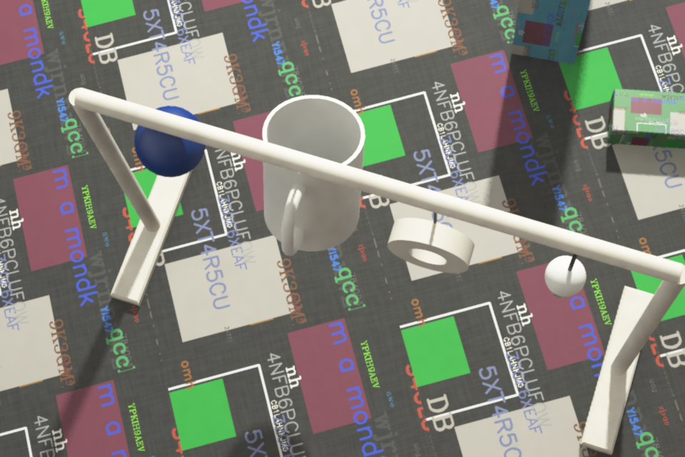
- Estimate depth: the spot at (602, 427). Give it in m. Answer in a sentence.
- The range from the camera to the spot at (602, 427) is 1.28 meters.
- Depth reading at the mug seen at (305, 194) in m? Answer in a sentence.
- The camera is separated from the mug seen at (305, 194) by 1.08 meters.
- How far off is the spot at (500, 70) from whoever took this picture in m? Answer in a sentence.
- The range from the camera to the spot at (500, 70) is 1.41 meters.
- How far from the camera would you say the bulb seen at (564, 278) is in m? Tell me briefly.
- The depth at the bulb seen at (564, 278) is 1.07 meters.
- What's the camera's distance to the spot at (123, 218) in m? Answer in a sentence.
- The spot at (123, 218) appears at a camera distance of 1.38 meters.
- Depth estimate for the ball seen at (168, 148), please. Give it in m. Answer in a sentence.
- Along the camera's viewing axis, the ball seen at (168, 148) is 1.06 meters out.
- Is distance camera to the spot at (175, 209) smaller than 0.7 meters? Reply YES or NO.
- NO.
